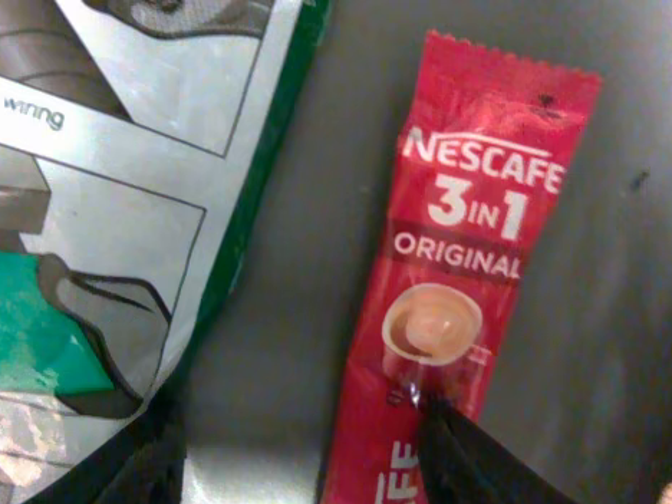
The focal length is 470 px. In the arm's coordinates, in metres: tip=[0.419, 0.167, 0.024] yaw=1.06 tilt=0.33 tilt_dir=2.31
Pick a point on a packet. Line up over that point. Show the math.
Packet: pixel (503, 106)
Spot straight below the gripper: (293, 424)
Error right in the picture ~ 0.032 m
Error up in the picture ~ 0.062 m
Picture right, in the arm's axes = (cos(yaw), sin(yaw)) = (cos(1.06), sin(1.06)) = (0.489, 0.872)
Picture up, in the arm's axes = (-sin(yaw), cos(yaw)) = (-0.872, 0.489)
Move = error right * picture right + error up * picture up = 0.032 * (0.489, 0.872) + 0.062 * (-0.872, 0.489) = (-0.038, 0.058) m
New position = tip + move = (0.419, 0.167) + (-0.038, 0.058) = (0.381, 0.225) m
Length of the move = sqrt((-0.038)**2 + 0.058**2) = 0.069 m
Lined up to begin with (within 0.02 m)? 0.069 >= 0.02, so no
